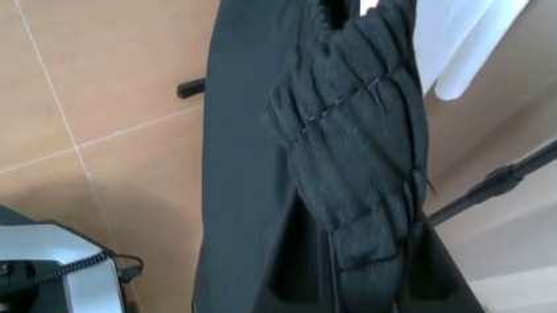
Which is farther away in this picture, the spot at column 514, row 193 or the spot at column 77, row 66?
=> the spot at column 77, row 66
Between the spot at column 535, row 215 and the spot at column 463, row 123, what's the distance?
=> 0.261m
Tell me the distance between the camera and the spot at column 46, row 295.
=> 0.917m
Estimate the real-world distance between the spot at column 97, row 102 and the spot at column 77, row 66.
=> 0.141m
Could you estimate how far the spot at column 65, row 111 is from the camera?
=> 1.338m
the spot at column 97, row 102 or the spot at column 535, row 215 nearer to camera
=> the spot at column 535, row 215
